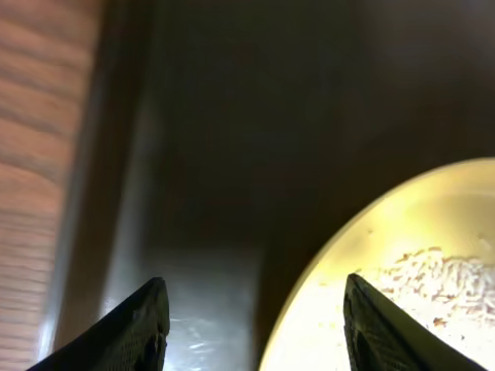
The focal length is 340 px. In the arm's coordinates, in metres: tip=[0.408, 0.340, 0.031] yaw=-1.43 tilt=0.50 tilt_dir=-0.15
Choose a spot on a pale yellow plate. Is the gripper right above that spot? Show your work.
Pale yellow plate: pixel (494, 209)
Going straight down, the gripper lands at: (236, 280)
Offset right in the image: about 0.110 m
Offset up in the image: about 0.027 m
Image right, in the arm's axes = (cos(yaw), sin(yaw)) = (cos(-1.43), sin(-1.43)) = (0.140, -0.990)
Image up, in the arm's axes = (-sin(yaw), cos(yaw)) = (0.990, 0.140)
Move = offset right * image right + offset up * image up = 0.110 * (0.140, -0.990) + 0.027 * (0.990, 0.140) = (0.042, -0.105) m
New position = tip + move = (0.408, 0.340) + (0.042, -0.105) = (0.450, 0.235) m
Length of the move = sqrt(0.042^2 + (-0.105)^2) = 0.113 m
Lined up (within 0.02 m)? 0.113 >= 0.02, so no
